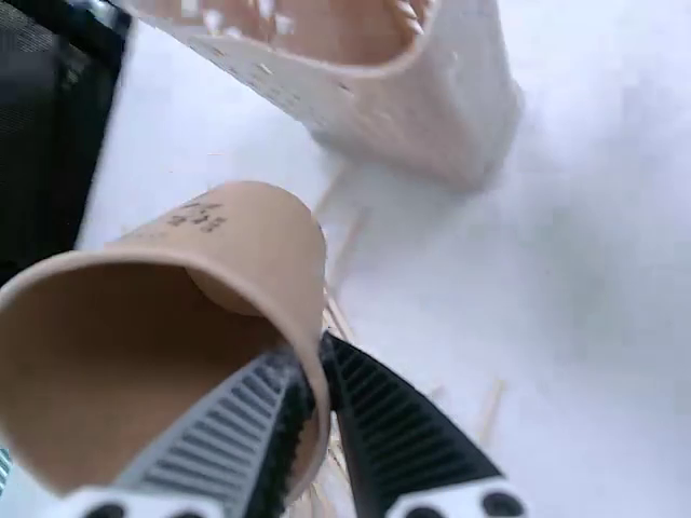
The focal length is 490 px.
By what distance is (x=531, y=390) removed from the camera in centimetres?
28.1

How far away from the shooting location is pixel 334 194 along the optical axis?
331 mm

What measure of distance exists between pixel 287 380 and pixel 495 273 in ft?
0.69

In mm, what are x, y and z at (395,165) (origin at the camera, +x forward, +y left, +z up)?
(315, -38, 57)

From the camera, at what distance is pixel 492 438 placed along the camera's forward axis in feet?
0.94

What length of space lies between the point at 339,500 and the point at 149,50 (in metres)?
0.36

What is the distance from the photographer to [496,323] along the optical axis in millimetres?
290

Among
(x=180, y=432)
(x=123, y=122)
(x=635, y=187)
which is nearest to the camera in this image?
(x=180, y=432)

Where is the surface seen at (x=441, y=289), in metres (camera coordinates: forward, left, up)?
(0.302, -0.065, -0.022)

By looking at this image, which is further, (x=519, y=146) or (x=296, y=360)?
(x=519, y=146)

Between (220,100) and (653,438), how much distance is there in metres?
0.35

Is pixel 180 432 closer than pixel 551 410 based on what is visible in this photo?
Yes

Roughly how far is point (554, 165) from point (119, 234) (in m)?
0.32

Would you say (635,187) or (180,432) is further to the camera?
(635,187)

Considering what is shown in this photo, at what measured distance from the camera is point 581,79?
0.28 m

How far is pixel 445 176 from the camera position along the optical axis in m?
0.29

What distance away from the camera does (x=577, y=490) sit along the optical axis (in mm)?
269

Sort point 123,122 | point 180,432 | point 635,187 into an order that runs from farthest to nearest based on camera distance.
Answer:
point 123,122 > point 635,187 > point 180,432

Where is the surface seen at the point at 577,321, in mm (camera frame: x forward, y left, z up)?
(275, -135, -37)

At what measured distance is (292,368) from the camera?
0.12 metres

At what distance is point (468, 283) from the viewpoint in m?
0.30

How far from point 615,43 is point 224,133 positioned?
258 mm

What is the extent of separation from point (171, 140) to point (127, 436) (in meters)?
0.28
